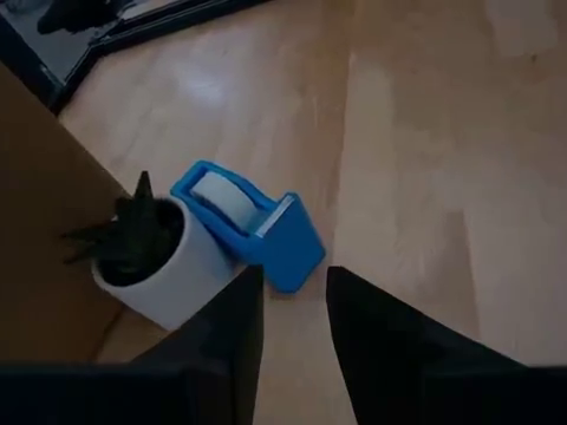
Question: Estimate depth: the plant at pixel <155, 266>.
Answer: about 24.0 cm

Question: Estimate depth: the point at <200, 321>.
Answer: about 7.0 cm

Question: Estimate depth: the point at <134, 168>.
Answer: about 43.4 cm

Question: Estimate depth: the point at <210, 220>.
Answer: about 26.9 cm

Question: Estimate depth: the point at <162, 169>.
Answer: about 41.2 cm

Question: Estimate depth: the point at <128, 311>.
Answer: about 30.8 cm

